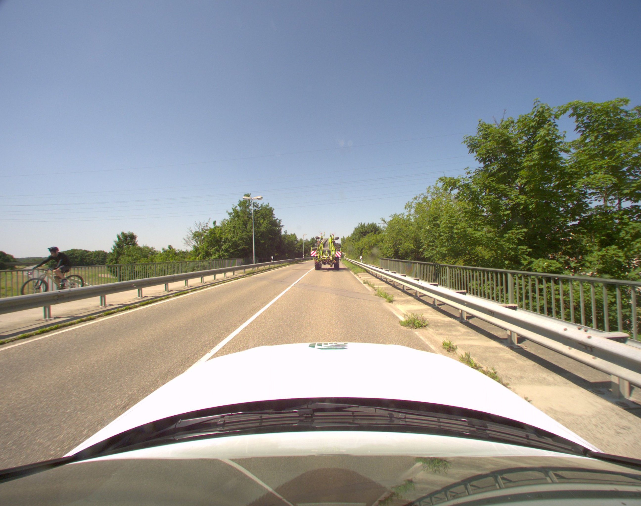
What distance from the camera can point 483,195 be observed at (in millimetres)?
6972

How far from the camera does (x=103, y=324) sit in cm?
531

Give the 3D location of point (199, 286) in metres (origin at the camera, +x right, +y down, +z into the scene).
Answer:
(-5.72, 1.57, 10.94)

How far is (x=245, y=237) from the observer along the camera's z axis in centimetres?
3165

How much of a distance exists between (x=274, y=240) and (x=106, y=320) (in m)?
38.1

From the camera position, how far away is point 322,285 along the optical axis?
11492mm

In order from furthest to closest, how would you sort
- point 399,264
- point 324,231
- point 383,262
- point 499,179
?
point 324,231 → point 383,262 → point 399,264 → point 499,179

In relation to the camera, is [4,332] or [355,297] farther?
[355,297]

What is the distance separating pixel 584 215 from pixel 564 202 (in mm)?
1952

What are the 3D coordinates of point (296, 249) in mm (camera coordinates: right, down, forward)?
(-8181, -455, 68525)

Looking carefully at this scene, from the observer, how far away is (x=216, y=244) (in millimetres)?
28624

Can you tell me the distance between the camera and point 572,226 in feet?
23.7

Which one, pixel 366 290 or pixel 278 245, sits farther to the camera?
pixel 278 245

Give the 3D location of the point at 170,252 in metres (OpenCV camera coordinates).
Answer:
(-23.47, 0.10, 36.43)

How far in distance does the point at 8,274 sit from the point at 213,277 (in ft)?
27.0

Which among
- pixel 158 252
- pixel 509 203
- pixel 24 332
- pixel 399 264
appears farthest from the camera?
pixel 158 252

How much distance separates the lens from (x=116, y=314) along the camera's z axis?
6.11m

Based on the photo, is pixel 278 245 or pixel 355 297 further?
pixel 278 245

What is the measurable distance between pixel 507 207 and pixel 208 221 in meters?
30.2

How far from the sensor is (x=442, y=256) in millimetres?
9338

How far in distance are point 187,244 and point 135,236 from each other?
33.8 metres

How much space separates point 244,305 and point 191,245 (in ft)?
98.9

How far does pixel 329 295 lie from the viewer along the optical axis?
8.77 meters
